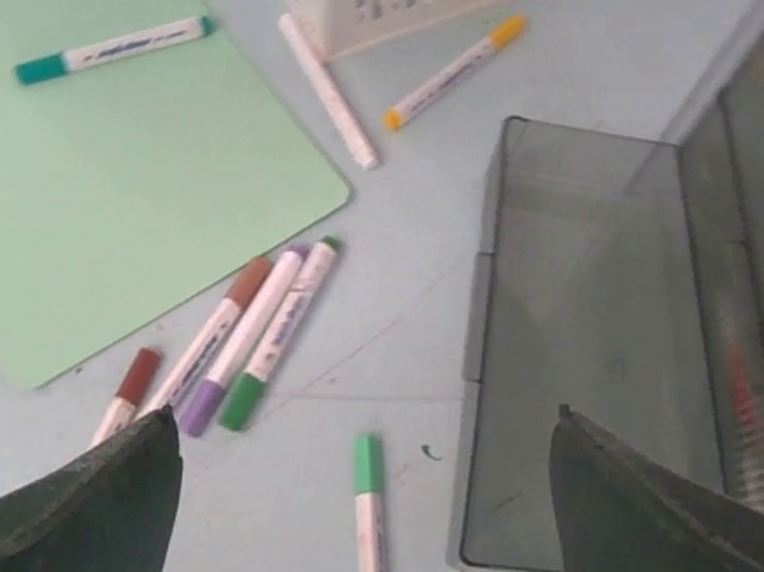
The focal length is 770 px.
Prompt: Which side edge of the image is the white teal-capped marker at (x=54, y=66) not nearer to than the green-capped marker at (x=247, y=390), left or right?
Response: right

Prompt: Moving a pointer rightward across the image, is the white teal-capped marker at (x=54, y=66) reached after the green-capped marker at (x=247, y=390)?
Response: no

